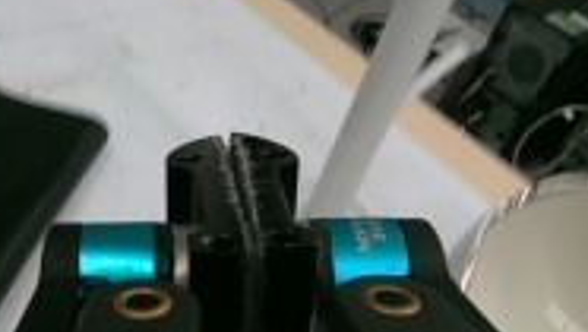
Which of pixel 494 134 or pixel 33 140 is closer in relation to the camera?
pixel 33 140

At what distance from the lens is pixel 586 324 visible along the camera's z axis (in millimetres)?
299

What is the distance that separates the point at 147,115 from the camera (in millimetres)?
410

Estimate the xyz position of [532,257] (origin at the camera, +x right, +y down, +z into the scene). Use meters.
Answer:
(0.093, 0.037, 0.291)

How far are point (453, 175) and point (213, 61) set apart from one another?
17.4 cm

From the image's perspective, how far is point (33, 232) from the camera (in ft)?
0.957

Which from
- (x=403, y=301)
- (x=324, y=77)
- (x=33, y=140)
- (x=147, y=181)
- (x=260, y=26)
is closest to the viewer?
(x=403, y=301)

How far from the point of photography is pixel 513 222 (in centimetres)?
27.9

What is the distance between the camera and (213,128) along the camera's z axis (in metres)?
0.418

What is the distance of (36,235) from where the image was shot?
0.293m

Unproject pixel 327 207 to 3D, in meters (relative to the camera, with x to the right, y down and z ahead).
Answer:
(0.015, 0.021, 0.345)

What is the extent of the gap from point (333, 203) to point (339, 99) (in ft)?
0.504

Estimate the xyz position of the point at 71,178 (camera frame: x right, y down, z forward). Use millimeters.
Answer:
(-109, 6, 326)

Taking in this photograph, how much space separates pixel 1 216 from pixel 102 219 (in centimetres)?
5.6

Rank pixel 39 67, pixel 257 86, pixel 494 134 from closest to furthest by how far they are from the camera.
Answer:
pixel 39 67, pixel 257 86, pixel 494 134

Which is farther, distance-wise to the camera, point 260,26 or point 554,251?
point 260,26

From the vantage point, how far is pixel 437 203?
0.423 m

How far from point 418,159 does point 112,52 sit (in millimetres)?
210

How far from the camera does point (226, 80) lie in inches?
18.29

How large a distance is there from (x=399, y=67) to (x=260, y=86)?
7.16 inches

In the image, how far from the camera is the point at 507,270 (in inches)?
11.17

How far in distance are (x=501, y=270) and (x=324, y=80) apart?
246 mm

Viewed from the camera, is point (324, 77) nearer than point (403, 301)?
No
